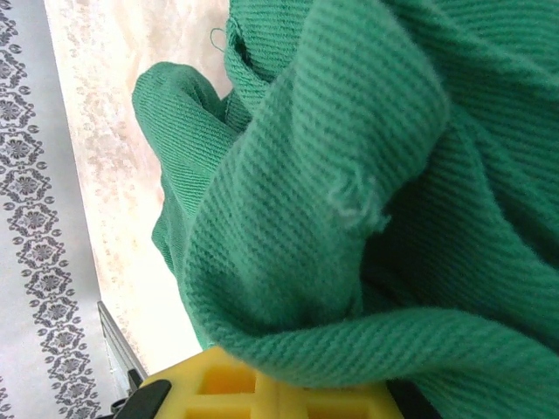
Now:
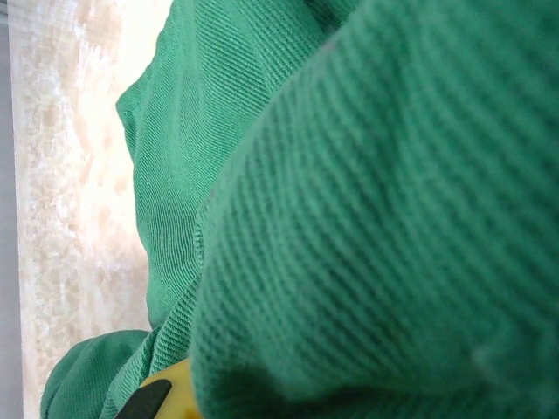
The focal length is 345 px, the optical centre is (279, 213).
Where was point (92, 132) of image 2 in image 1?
[137, 14]
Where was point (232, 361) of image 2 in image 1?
moved
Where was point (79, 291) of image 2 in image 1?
[140, 204]
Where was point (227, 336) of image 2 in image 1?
moved
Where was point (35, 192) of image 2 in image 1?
[82, 85]
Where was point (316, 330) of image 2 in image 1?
moved
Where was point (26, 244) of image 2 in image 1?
[82, 142]
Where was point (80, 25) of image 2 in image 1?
out of view
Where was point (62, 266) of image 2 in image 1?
[120, 173]
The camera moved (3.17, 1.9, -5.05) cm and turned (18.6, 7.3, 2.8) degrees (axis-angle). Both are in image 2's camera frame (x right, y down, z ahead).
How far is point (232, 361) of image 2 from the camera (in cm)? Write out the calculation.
Same point in image 1: it moved, so can't triangulate
Depth by eye ≈ 6.5 cm
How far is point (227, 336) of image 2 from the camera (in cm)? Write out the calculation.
Same point in image 1: it moved, so can't triangulate
Depth by eye ≈ 6.4 cm
